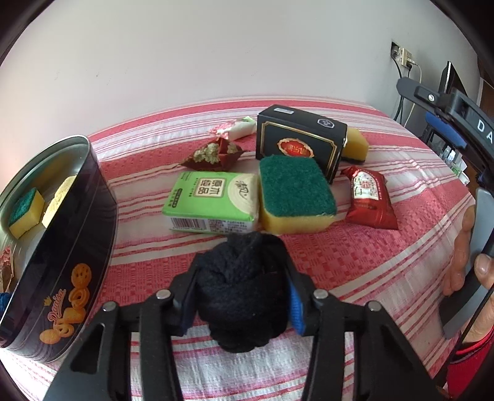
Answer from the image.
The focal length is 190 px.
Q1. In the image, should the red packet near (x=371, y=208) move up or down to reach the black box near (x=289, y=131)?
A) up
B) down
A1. A)

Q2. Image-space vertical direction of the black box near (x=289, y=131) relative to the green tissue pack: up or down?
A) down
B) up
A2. B)

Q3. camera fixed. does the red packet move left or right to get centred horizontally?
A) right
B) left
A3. B)

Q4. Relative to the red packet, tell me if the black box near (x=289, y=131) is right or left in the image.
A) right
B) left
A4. B)

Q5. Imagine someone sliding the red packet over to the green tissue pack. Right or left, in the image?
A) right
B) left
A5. B)

